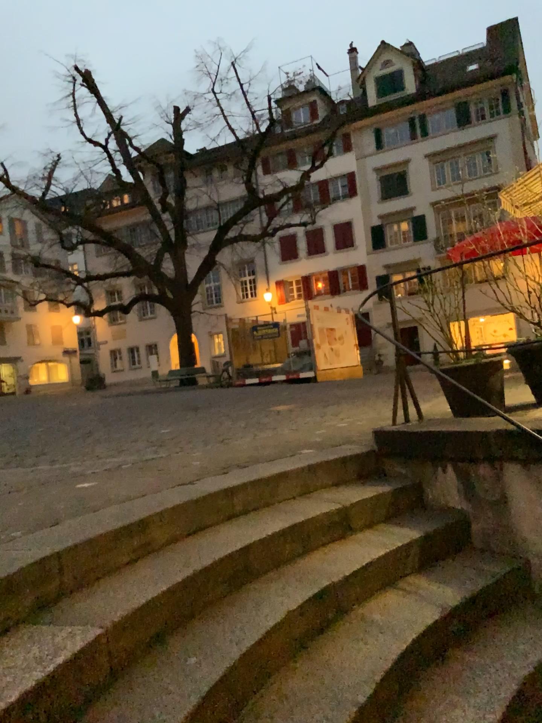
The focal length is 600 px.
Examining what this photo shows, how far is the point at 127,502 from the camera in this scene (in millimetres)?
2742

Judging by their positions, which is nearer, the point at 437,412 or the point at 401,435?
the point at 401,435

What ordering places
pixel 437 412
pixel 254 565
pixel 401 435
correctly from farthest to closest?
pixel 437 412 > pixel 401 435 > pixel 254 565

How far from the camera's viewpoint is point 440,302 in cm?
407

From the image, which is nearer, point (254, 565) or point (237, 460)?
point (254, 565)

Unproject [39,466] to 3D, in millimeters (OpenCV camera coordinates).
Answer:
(-1623, 792, 4250)

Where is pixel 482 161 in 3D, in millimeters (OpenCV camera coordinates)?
(1336, -1208, 3783)

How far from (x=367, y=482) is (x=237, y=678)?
1.78 meters

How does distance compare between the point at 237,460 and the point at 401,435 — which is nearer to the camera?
the point at 401,435

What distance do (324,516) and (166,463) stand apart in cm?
132

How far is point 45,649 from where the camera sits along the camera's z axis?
5.24 feet

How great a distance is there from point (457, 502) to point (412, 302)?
5.18 ft

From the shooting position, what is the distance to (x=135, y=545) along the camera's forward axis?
7.81 feet

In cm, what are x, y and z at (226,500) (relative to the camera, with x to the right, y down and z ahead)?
(-21, 71, 294)

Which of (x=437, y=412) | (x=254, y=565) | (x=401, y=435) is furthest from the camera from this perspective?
(x=437, y=412)

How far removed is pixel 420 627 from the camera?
2287 millimetres

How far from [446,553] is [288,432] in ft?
6.12

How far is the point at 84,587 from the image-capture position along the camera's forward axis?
6.82 feet

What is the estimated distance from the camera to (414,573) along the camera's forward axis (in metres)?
2.86

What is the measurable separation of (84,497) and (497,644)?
1972mm

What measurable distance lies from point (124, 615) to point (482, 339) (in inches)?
114

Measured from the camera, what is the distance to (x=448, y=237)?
4.10 m

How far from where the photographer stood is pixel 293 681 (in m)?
1.97
